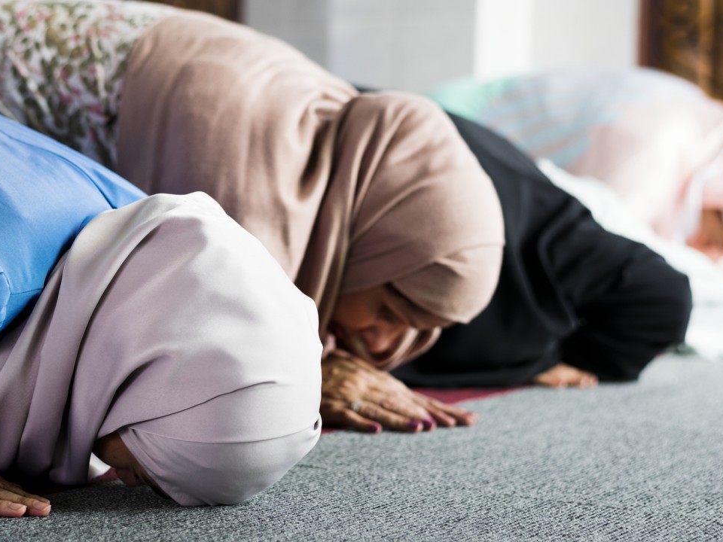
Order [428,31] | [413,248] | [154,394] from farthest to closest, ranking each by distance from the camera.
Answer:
[428,31], [413,248], [154,394]

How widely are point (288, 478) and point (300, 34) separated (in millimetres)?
3169

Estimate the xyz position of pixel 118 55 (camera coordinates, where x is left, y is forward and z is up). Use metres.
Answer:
(0.39, 1.66, 0.35)

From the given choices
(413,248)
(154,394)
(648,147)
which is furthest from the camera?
(648,147)

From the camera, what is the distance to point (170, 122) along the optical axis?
1.55 m

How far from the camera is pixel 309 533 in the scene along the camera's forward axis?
98 cm

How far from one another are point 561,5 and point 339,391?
340 cm

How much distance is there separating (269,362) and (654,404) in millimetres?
1057

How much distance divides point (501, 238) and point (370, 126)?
0.27 meters

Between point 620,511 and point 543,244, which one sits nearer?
point 620,511

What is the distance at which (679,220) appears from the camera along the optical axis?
3085mm

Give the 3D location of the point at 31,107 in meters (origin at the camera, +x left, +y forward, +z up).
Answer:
(0.54, 1.66, 0.27)

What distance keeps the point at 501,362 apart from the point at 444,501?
0.84 metres

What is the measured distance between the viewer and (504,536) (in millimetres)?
1016

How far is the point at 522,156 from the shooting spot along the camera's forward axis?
7.09ft

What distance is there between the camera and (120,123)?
5.25 feet

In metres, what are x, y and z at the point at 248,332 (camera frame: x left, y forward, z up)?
(0.11, 0.97, -0.06)

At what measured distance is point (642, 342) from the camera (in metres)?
2.07

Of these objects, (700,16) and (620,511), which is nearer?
(620,511)

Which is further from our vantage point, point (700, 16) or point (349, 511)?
point (700, 16)

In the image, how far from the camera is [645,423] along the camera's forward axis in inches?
65.1

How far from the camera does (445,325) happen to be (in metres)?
1.64

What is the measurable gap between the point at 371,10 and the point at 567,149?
1178 mm
